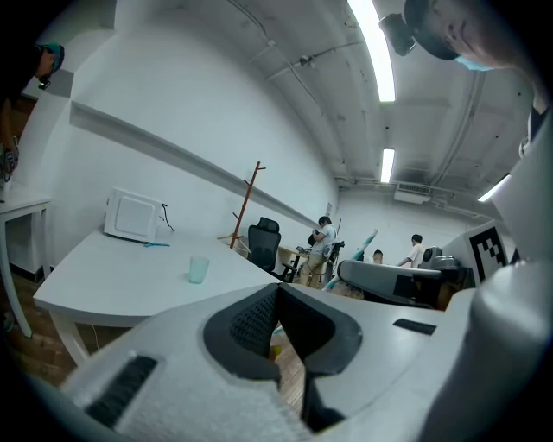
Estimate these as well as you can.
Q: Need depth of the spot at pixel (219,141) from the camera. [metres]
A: 1.13 meters
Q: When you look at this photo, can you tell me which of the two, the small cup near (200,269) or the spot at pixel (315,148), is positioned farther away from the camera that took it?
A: the spot at pixel (315,148)
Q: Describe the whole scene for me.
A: A wide fisheye view shows a bright white room with long ceiling lights, with dark gripper jaws in the foreground. A white table on the left holds a pale green cup and a white boxy item with a dark cord. Farther back there are a black office chair, a brown coat stand and several people.
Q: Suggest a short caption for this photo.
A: A gripper's view of a white table and people in a bright workspace.
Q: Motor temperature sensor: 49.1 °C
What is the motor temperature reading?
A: 49.1 °C
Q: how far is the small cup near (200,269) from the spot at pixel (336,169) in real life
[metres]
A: 3.99 meters
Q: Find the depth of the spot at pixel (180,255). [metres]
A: 0.62 meters
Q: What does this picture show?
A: It shows a fisheye view past a gripper's dark jaws into a white room with tables, an office chair and several people.
